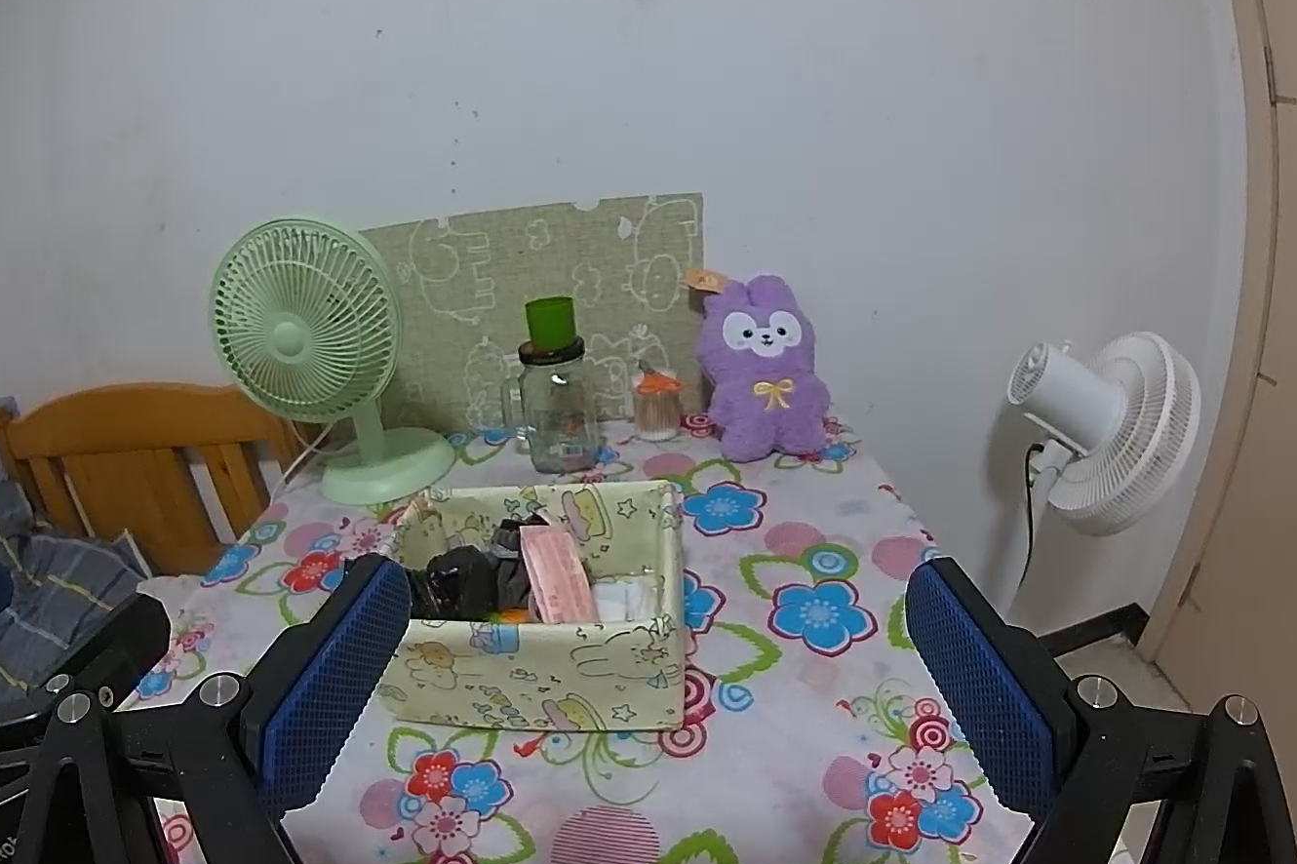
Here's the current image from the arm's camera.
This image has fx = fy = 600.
Relative to the purple plush, the green lid is on the left in the image.
Which way the white fan moves to reach the purple plush, left or right in the image: left.
